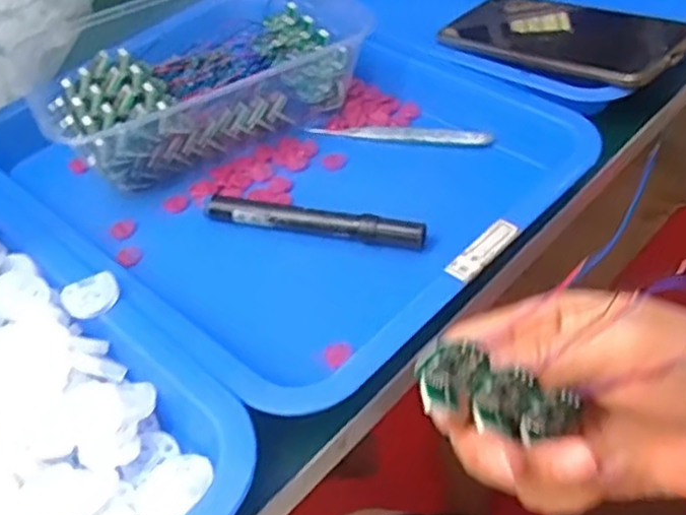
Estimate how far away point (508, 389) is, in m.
0.25
